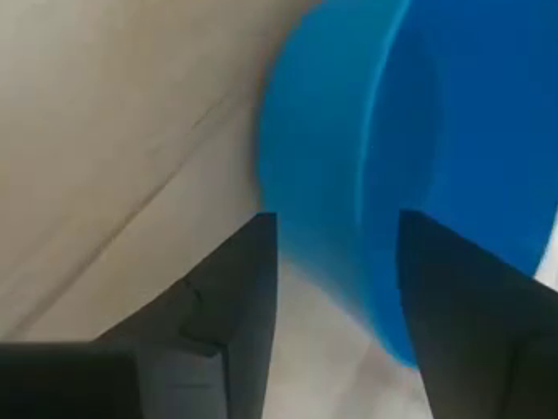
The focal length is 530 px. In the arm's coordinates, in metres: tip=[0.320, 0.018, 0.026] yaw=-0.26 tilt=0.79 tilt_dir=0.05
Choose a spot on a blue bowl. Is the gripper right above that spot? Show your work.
Blue bowl: pixel (416, 117)
Going straight down, the gripper lands at: (342, 232)
Gap right in the picture ≈ 0.081 m
Gap up in the picture ≈ 0.017 m
Picture right, in the arm's axes = (cos(yaw), sin(yaw)) = (cos(-0.26), sin(-0.26)) = (0.966, -0.257)
Picture up, in the arm's axes = (-sin(yaw), cos(yaw)) = (0.257, 0.966)
Move = gap right · picture right + gap up · picture up = 0.081 · (0.966, -0.257) + 0.017 · (0.257, 0.966) = (0.083, -0.004) m
Goal = tip + move = (0.320, 0.018) + (0.083, -0.004) = (0.403, 0.014) m
Length of the move = √(0.083² + (-0.004)²) = 0.083 m
Lined up (within 0.02 m)? 0.083 ≥ 0.02, so no
